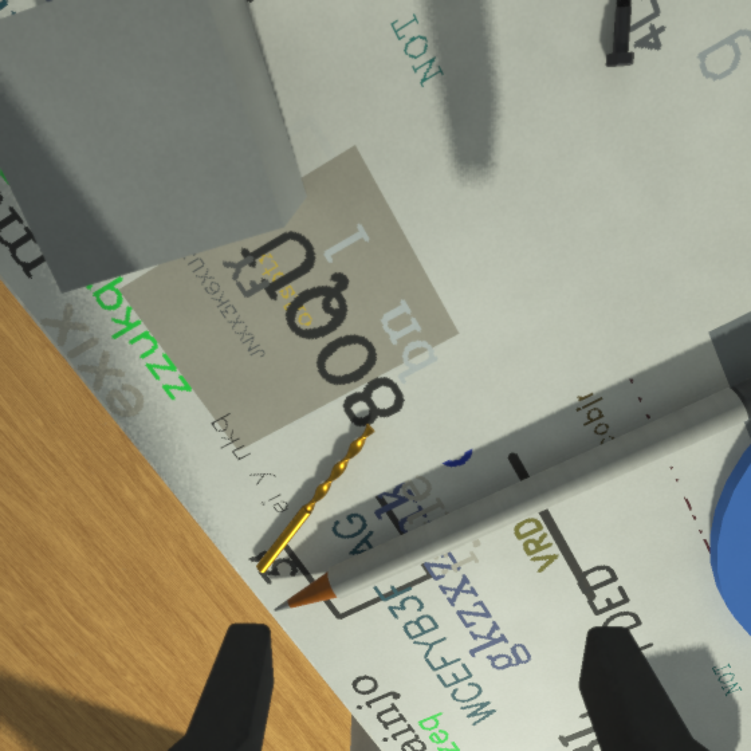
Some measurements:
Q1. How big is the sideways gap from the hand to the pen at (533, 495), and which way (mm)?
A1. 28 mm right

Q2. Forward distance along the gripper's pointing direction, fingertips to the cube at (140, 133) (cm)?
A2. about 1.1 cm

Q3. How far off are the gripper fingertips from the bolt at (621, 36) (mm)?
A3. about 123 mm

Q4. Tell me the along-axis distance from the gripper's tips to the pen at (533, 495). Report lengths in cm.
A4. about 4.2 cm

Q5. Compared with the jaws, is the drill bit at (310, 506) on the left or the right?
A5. left

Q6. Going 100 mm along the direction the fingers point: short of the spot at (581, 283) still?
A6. no

